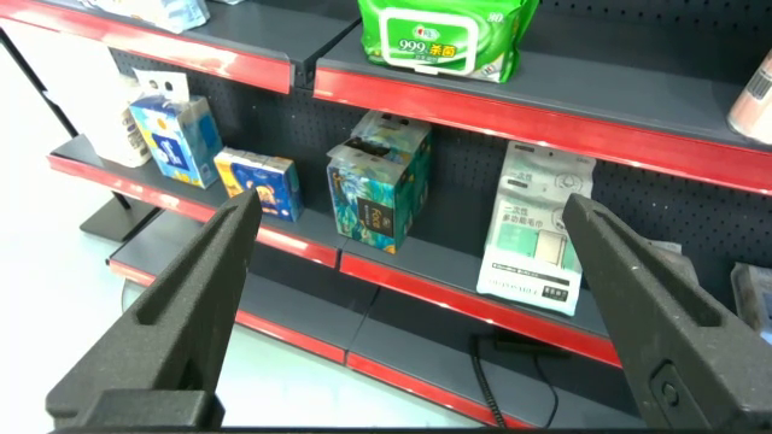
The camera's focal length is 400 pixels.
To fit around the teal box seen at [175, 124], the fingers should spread 0.145 metres.
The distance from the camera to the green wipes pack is 0.438 metres.
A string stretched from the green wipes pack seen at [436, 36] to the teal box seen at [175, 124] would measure 0.562 metres.
